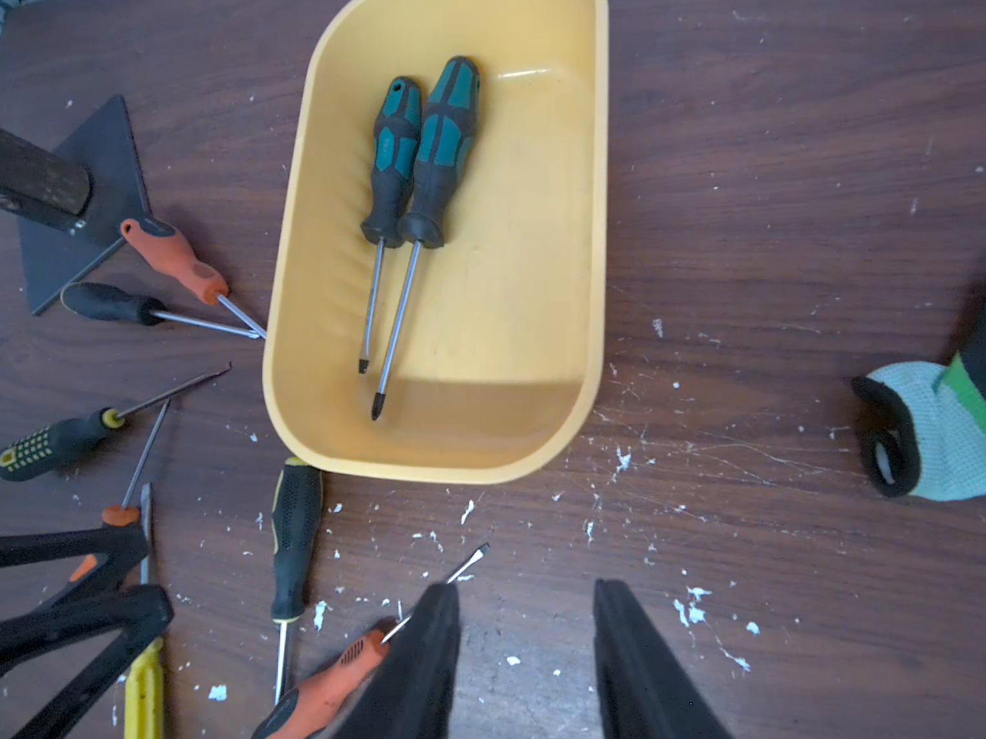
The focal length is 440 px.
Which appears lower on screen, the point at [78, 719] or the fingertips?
The point at [78, 719] is lower in the picture.
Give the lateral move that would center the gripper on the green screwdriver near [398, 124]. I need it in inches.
My estimate is 3 inches to the left.
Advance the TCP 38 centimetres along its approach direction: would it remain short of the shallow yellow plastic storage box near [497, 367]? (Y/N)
N.
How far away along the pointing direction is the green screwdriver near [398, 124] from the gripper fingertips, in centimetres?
The green screwdriver near [398, 124] is 23 centimetres ahead.
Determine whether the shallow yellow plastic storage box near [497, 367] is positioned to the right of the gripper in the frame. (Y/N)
N.
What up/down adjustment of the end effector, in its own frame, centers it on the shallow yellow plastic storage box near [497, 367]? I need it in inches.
It's 1 inch down.
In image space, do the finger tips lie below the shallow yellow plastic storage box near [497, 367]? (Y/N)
Y.
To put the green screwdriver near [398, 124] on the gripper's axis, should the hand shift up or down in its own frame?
It's up in the gripper's frame.
